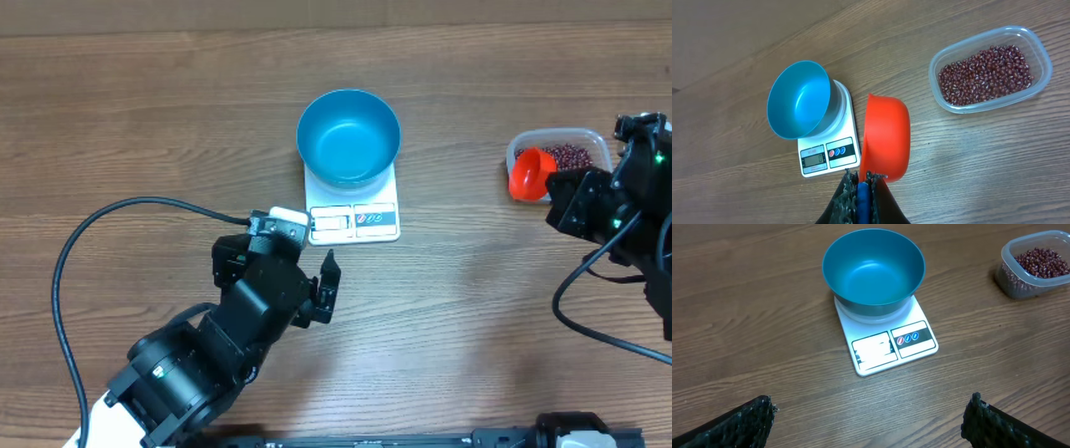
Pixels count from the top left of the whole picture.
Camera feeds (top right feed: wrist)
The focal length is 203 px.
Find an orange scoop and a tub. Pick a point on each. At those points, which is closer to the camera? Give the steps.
Orange scoop: pixel (886, 140), depth: about 11.1 cm
Tub: pixel (1040, 57), depth: about 28.4 cm
Depths: 11.1 < 28.4
Closer: orange scoop
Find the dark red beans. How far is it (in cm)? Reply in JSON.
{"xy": [986, 75], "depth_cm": 32.8}
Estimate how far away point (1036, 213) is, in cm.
29.6
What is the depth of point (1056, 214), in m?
0.288
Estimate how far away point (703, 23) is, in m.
0.552
